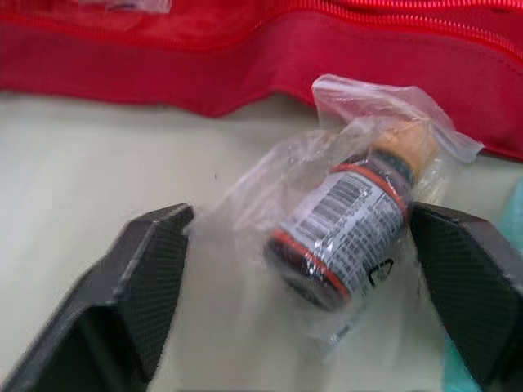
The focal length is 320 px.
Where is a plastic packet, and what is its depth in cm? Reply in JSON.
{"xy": [319, 212], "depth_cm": 8.1}
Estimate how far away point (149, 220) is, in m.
0.077
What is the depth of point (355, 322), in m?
0.095
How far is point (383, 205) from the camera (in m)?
0.084
